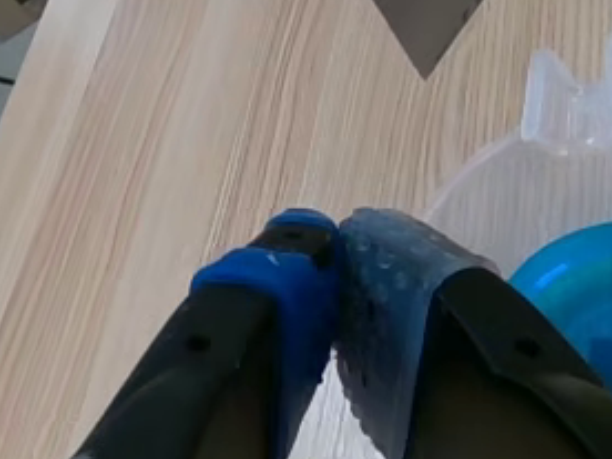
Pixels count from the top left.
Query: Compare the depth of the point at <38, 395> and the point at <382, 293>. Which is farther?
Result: The point at <38, 395>, by depth.
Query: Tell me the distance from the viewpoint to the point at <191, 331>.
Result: About 89 mm from the camera.
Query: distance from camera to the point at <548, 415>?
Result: 78 mm.
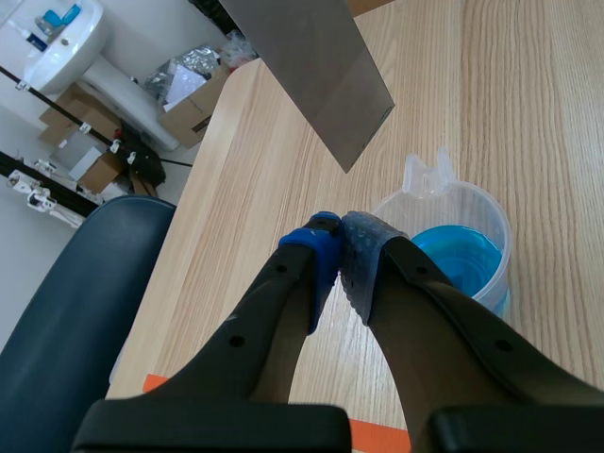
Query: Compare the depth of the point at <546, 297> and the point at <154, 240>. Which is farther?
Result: The point at <154, 240>, by depth.
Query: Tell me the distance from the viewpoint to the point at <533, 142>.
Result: About 313 mm from the camera.
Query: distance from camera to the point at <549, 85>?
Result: 331 mm.
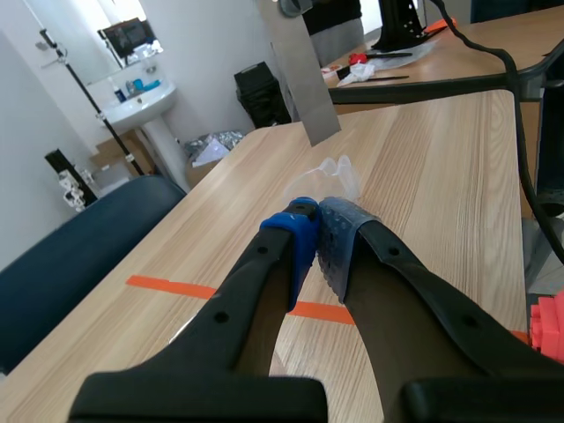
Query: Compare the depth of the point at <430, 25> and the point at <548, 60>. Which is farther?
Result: The point at <430, 25>, by depth.
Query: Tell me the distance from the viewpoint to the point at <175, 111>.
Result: About 2479 mm from the camera.
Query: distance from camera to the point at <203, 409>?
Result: 43 mm.
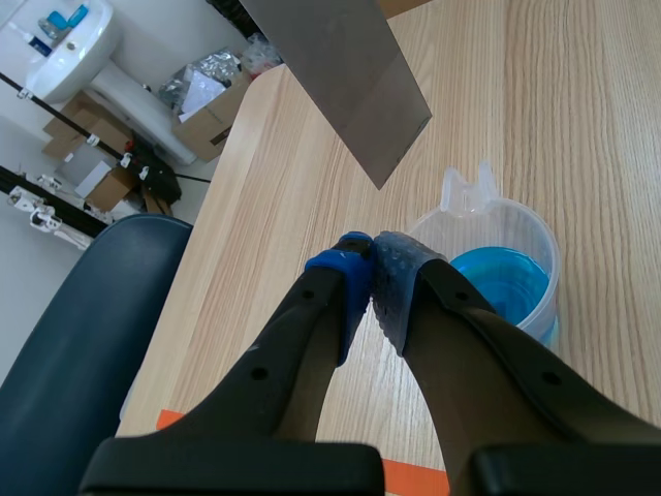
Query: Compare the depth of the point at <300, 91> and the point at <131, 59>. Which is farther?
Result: The point at <131, 59>, by depth.
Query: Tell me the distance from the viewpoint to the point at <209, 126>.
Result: About 2006 mm from the camera.
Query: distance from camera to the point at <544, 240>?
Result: 217 mm.
